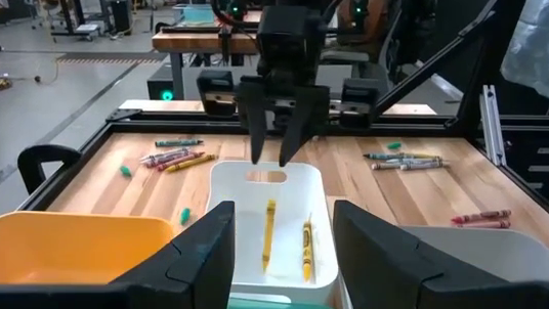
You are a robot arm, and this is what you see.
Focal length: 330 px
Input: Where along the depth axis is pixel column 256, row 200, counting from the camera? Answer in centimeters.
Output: About 45.4 centimeters
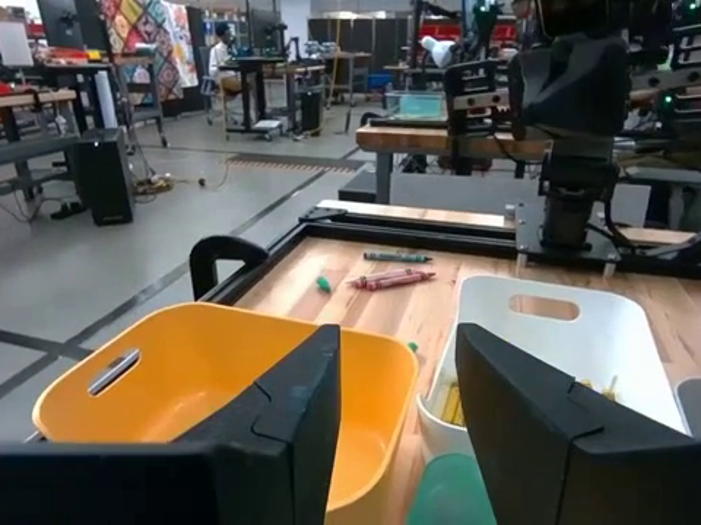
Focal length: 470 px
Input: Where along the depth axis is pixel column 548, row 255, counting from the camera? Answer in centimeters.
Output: About 60.9 centimeters
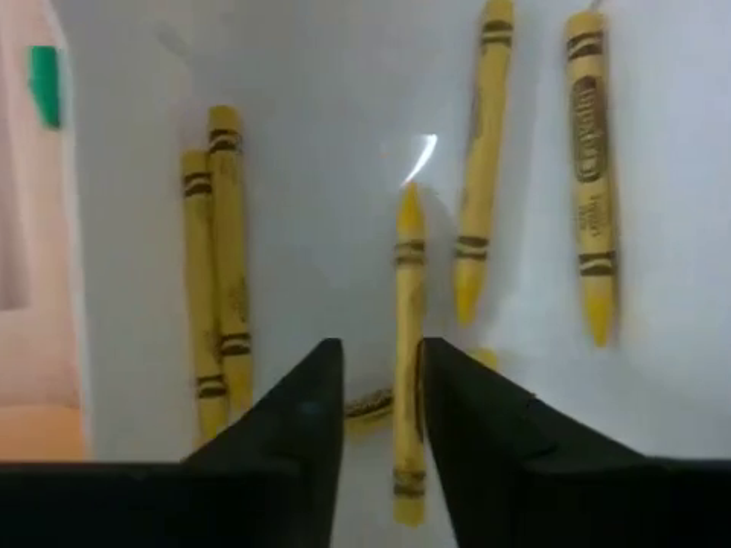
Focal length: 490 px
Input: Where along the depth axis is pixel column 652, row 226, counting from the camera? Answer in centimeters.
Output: About 14.1 centimeters
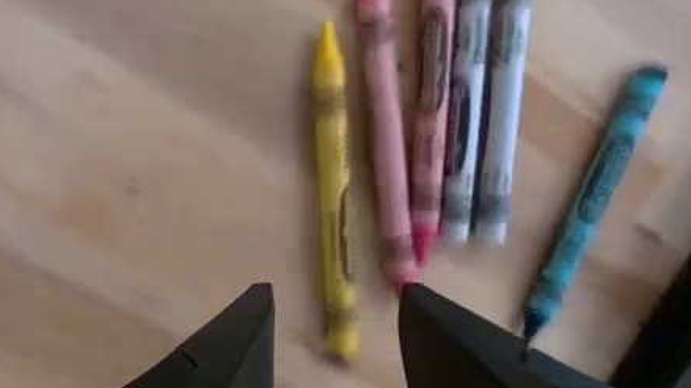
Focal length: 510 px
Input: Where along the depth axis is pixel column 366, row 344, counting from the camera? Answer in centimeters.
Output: About 15.7 centimeters
